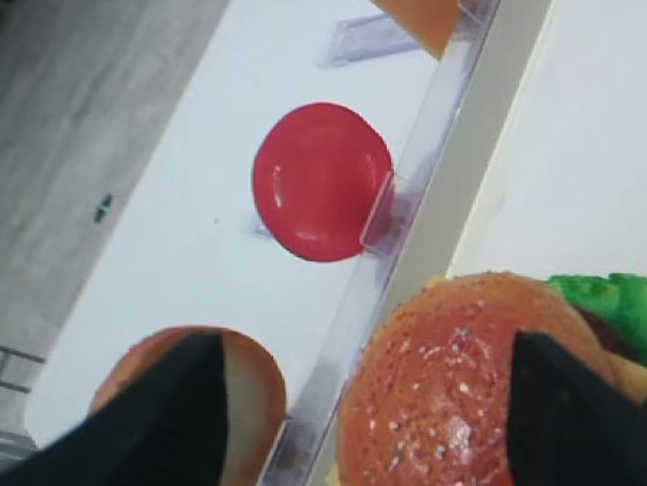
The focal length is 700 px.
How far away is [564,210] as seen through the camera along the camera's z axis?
11.48 inches

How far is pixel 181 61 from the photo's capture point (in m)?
3.712

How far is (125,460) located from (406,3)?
1.075ft

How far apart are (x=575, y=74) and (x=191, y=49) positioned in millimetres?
3563

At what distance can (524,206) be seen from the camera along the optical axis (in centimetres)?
31.1

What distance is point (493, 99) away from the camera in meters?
0.340

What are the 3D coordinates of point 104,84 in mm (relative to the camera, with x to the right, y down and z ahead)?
(-1394, -1016, 4593)

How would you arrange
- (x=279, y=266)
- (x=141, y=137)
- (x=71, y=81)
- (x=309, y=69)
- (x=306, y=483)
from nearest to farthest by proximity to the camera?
1. (x=306, y=483)
2. (x=279, y=266)
3. (x=309, y=69)
4. (x=141, y=137)
5. (x=71, y=81)

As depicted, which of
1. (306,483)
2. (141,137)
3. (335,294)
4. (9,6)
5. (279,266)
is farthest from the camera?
(9,6)

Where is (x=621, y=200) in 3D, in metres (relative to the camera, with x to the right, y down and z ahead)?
(0.118, -0.017, 0.272)

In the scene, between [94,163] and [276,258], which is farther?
[94,163]

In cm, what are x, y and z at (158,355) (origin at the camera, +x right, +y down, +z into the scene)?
(-7.5, 5.1, 32.7)

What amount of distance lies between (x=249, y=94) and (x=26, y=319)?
140.24 inches

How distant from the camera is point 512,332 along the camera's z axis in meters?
0.172

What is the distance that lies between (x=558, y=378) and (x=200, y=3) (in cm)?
402.3

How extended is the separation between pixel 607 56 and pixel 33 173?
5120 mm

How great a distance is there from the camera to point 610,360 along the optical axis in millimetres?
188

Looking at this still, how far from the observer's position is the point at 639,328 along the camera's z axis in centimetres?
22.1

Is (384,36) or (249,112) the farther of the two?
(249,112)

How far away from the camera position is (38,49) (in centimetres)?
592.6

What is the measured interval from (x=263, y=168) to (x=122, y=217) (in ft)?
1.406

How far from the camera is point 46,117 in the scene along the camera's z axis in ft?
17.244

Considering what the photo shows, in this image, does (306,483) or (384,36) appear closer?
(306,483)
